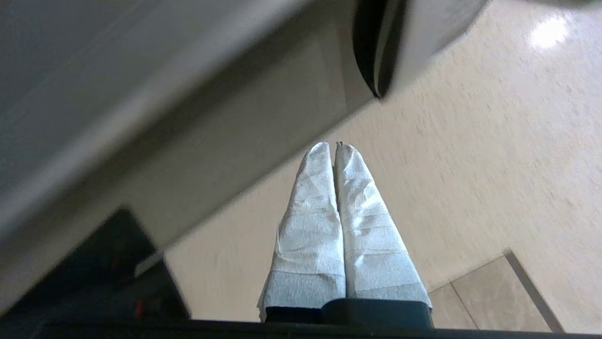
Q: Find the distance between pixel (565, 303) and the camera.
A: 32.9 cm
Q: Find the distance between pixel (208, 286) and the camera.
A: 36.9 cm
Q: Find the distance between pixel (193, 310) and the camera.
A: 37.1 cm
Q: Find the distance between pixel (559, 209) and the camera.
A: 33.2 cm
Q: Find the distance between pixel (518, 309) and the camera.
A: 33.7 cm
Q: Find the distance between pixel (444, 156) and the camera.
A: 33.7 cm
